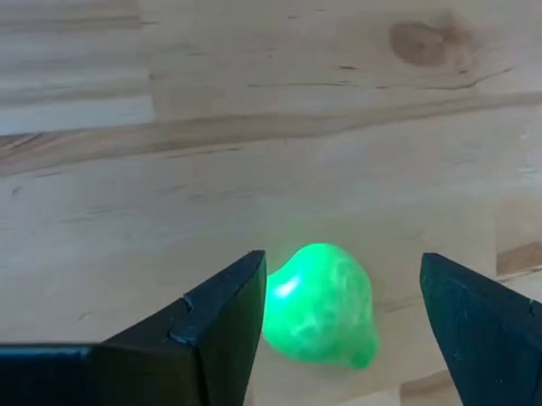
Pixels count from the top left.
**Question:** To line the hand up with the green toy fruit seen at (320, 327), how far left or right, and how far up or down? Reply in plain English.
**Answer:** Move 6 mm left and 31 mm down to align with the green toy fruit seen at (320, 327).

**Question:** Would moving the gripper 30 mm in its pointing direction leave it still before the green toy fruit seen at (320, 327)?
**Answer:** no

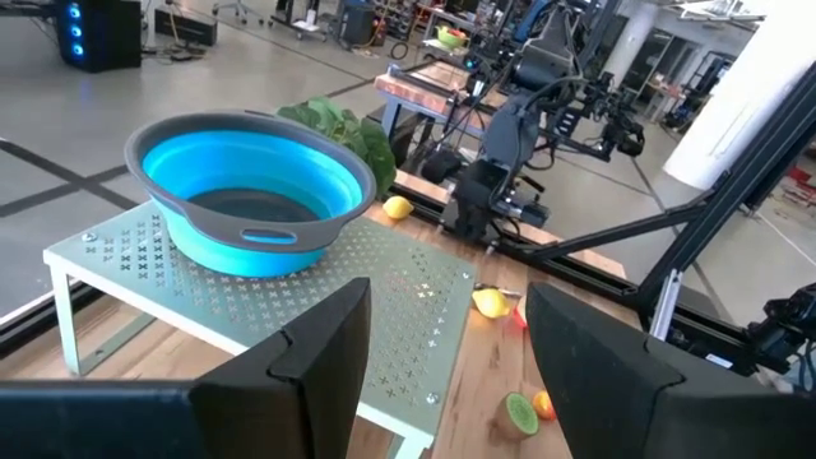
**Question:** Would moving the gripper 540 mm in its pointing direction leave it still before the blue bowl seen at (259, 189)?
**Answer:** no

